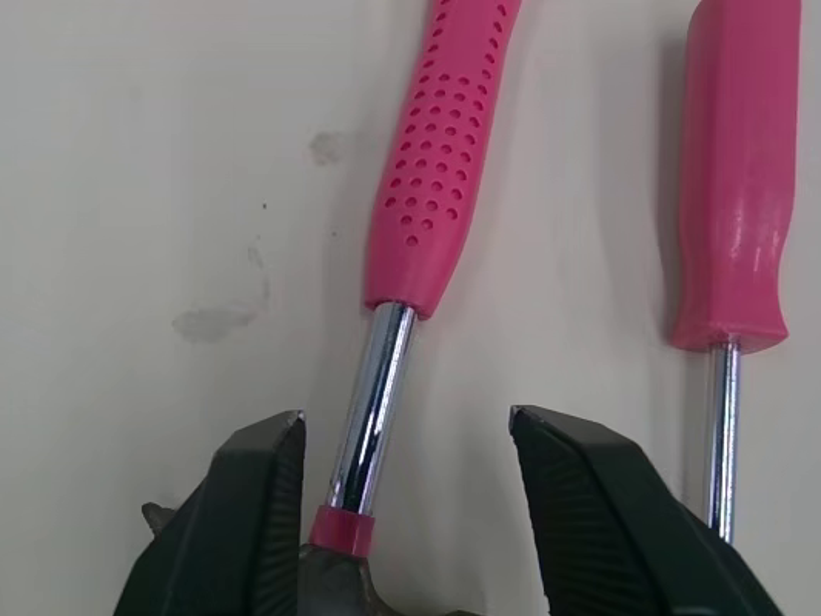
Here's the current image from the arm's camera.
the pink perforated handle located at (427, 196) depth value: 0.127 m
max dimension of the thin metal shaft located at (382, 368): 0.042 m
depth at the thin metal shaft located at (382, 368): 0.119 m
